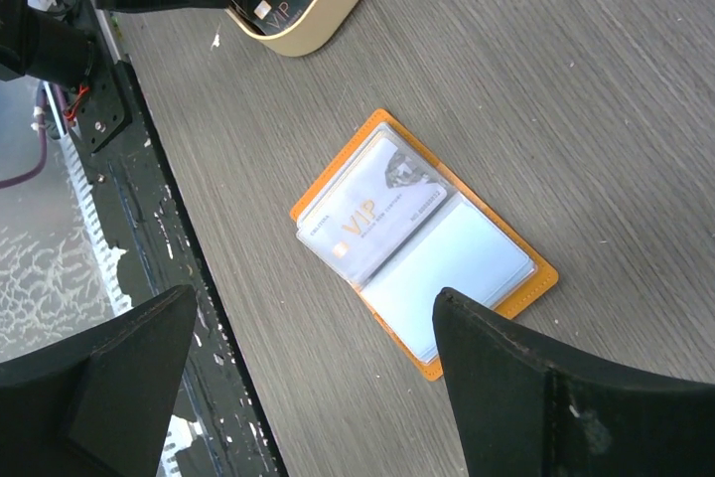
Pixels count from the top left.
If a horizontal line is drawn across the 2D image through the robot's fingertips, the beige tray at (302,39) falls above it.
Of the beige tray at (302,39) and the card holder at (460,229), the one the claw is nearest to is the card holder.
